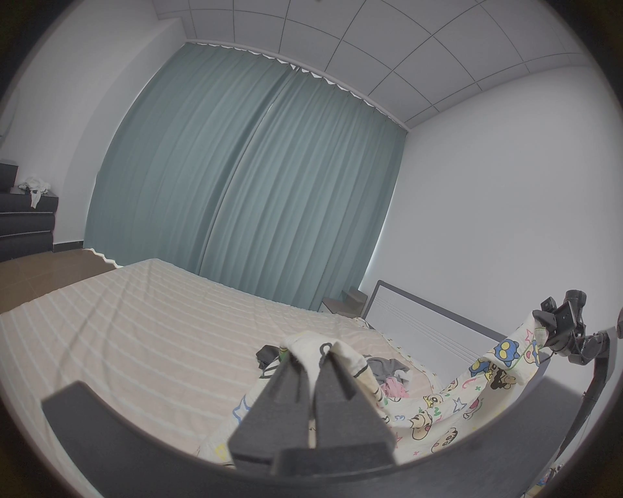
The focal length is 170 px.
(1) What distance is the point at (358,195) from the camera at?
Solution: ~1764 millimetres.
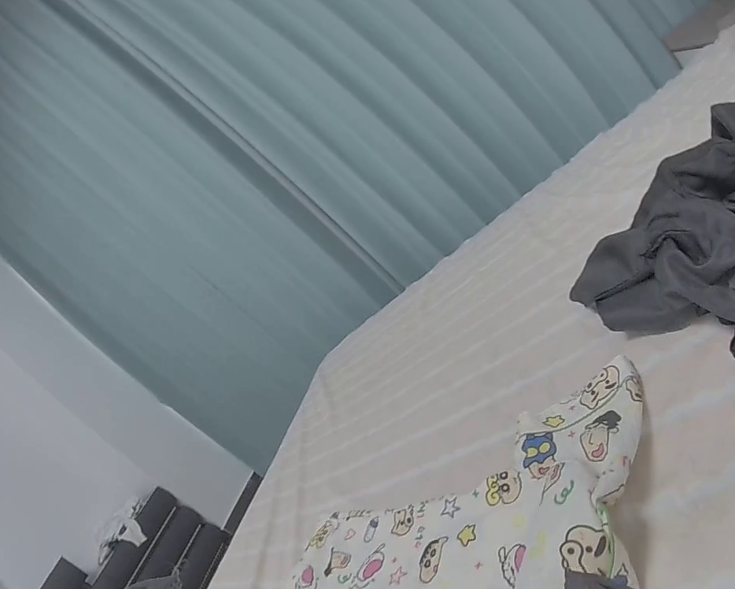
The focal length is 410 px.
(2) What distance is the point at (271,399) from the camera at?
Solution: ~2129 millimetres.
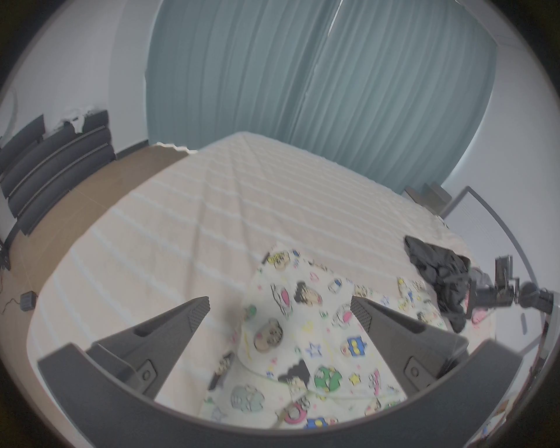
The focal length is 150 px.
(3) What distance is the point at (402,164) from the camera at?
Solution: ~1130 millimetres.
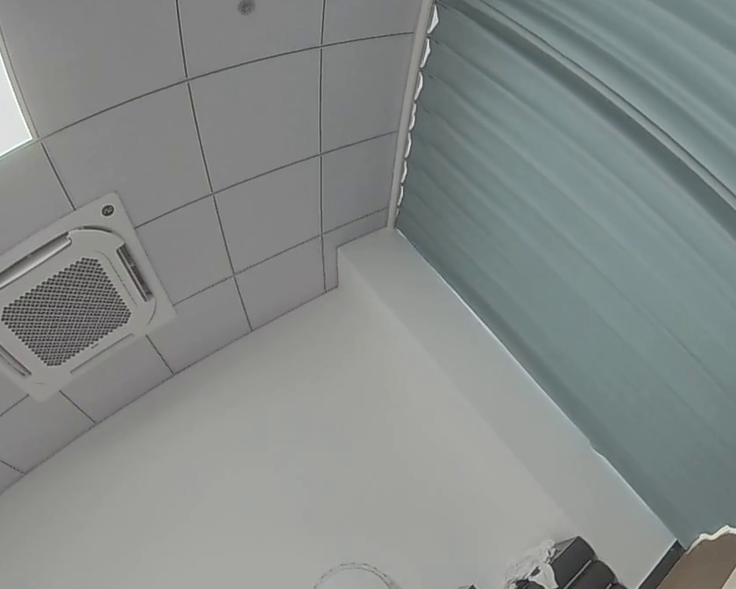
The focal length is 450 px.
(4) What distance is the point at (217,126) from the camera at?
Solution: ~2103 millimetres.
